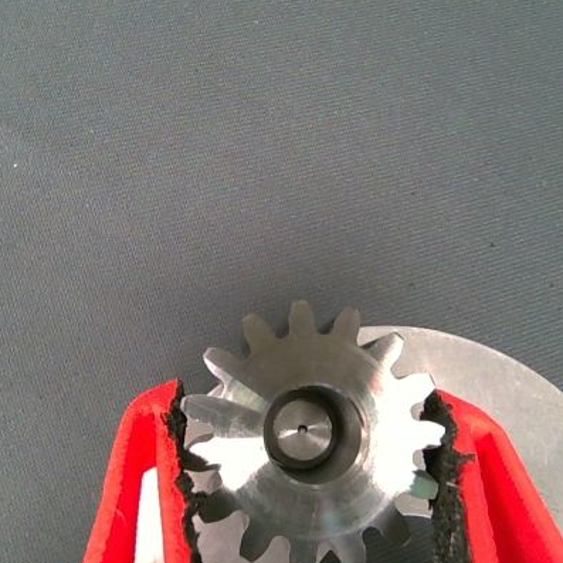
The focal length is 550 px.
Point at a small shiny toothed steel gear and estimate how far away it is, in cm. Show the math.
Pixel: (318, 440)
Edge pixels: (295, 302), (333, 552)
Apparent size = sqrt((333 - 295)**2 + (552 - 302)**2) = 253 px
True size ~ 3.8 cm
Depth = focal length * true size / apparent size = 550 * 3.8 / 253 = 8.3 cm
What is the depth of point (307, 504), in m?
0.081
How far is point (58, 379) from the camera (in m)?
0.124
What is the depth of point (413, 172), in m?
0.148
